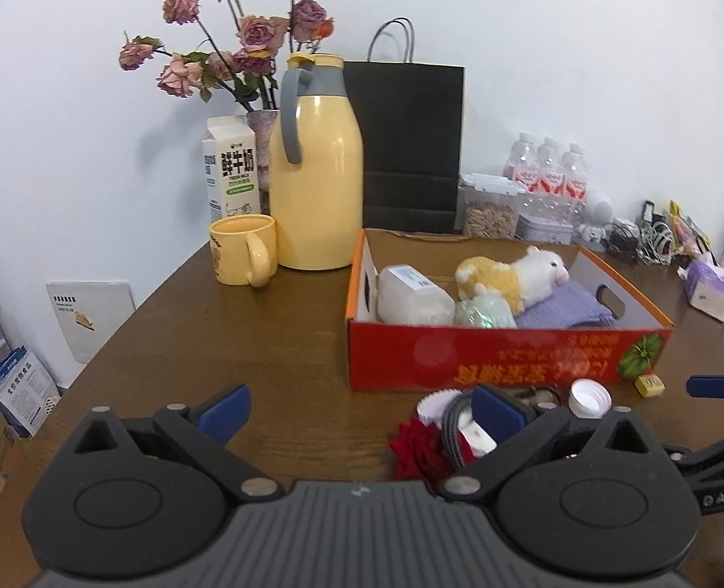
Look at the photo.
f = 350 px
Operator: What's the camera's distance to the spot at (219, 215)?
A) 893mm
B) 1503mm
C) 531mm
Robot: C
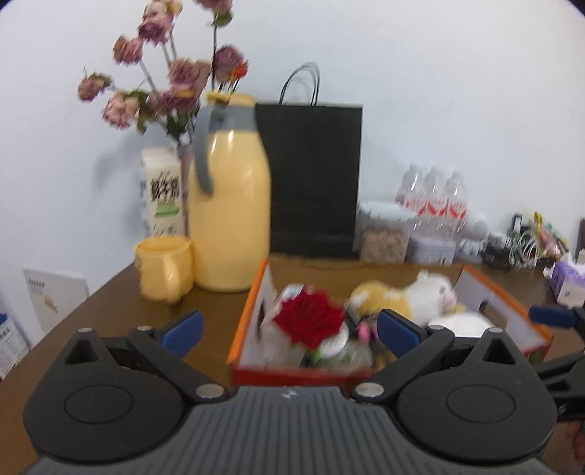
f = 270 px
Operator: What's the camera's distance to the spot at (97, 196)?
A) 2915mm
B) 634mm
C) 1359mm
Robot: B
